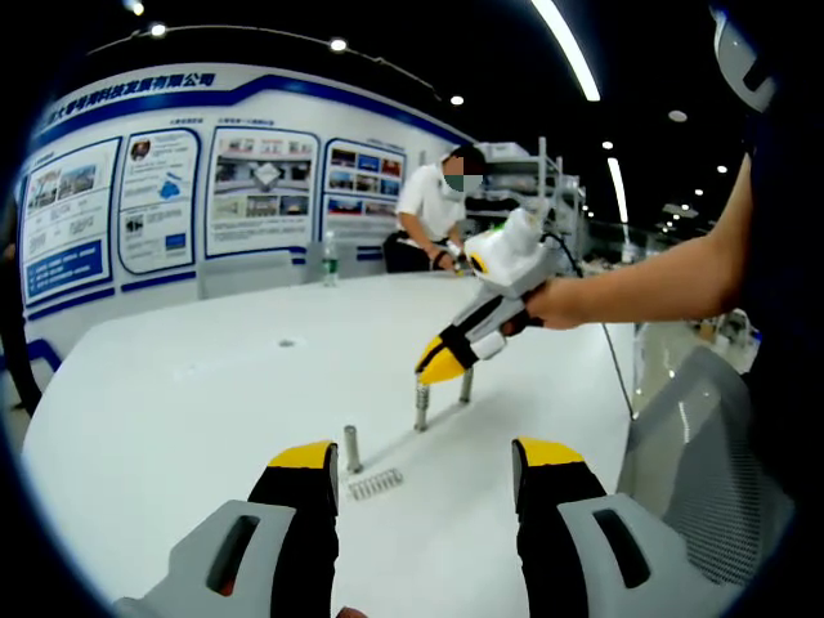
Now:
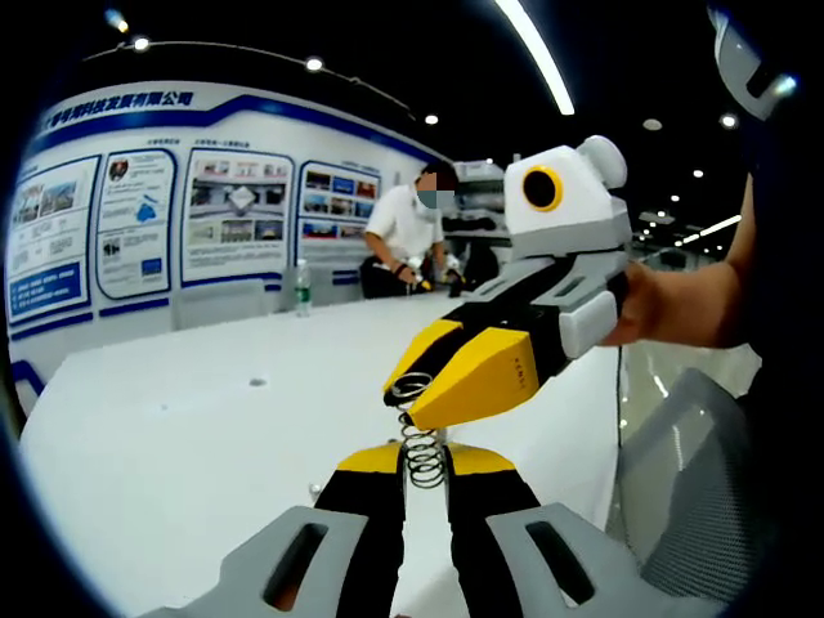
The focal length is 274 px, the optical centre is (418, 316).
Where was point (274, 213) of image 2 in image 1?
[300, 188]
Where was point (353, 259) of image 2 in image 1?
[377, 235]
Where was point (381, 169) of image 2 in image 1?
[406, 147]
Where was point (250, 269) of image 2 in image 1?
[275, 243]
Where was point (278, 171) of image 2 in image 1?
[303, 149]
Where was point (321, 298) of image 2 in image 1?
[346, 271]
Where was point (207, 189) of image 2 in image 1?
[232, 166]
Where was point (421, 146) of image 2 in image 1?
[447, 126]
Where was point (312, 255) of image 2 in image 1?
[337, 230]
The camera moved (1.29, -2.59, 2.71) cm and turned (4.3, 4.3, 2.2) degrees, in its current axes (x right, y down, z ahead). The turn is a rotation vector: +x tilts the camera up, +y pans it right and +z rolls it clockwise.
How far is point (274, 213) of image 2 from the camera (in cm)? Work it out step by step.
Same point in image 1: (300, 188)
Lens distortion: too large to triangulate
Depth ≈ 197.2 cm
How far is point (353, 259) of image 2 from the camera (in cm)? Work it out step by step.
Same point in image 1: (377, 235)
Lens distortion: small
With the camera's turn undone = (377, 235) rotated by (-4.3, -4.3, -2.2) degrees = (354, 258)
Parallax in x = 354 − 353 = 1 px, too small to triangulate
Depth ≈ 275.9 cm
